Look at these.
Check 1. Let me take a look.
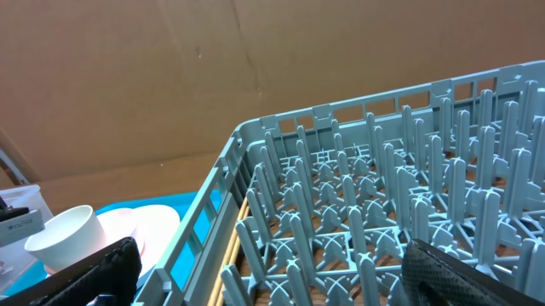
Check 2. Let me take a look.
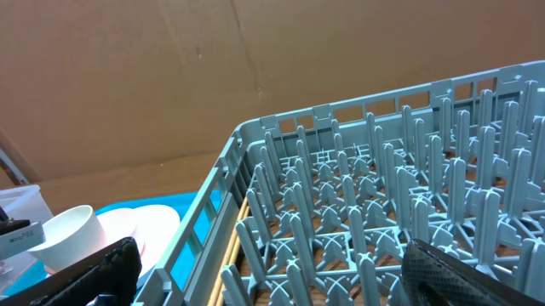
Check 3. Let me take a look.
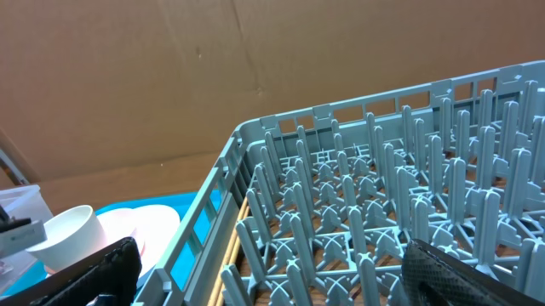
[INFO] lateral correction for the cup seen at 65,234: left
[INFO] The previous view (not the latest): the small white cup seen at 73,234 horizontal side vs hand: left
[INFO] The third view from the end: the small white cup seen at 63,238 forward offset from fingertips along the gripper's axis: 16.9 cm
